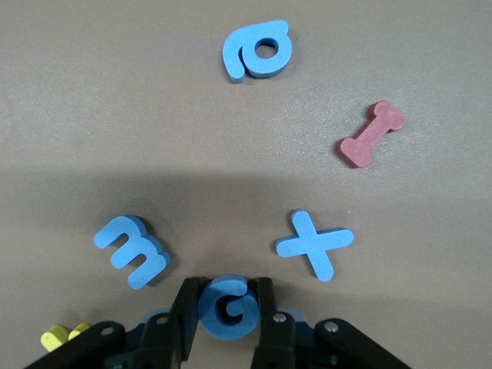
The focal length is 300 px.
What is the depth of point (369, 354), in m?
0.09
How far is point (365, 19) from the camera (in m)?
0.14
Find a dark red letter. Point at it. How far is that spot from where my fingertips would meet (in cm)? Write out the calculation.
Where the fingertips would meet: pixel (228, 294), depth ≈ 16.4 cm
Dark red letter: pixel (372, 134), depth ≈ 13.7 cm
Forward = object depth − fingertip depth = 13.7 − 16.4 = -2.7 cm
Right of the fingertips ≈ 6.9 cm
Down from the fingertips ≈ -8.3 cm
Straight-line distance = √(forward² + right² + down²) = √((-2.7)² + 6.9² + (-8.3)²) = 11.1 cm
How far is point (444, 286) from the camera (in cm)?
14.7
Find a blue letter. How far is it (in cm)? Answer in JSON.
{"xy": [227, 307], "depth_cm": 14.8}
